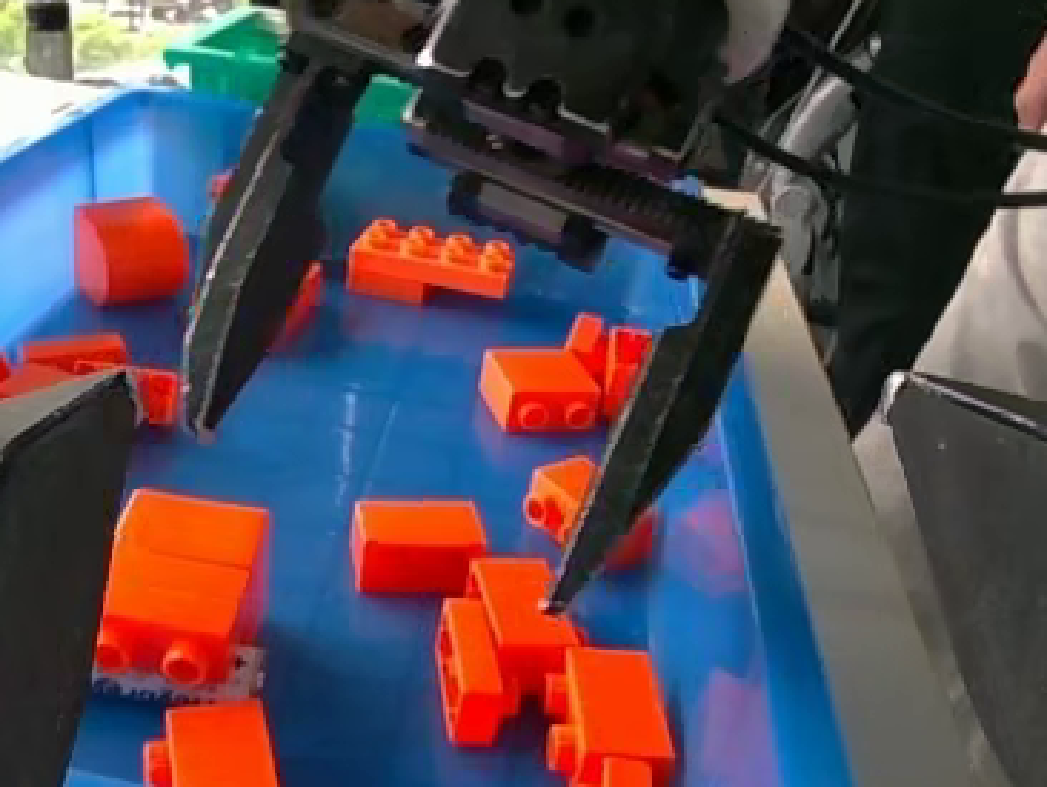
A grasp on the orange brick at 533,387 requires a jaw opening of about thirty-eight millimetres.
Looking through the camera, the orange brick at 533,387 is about three hundred sixty-one millimetres away.
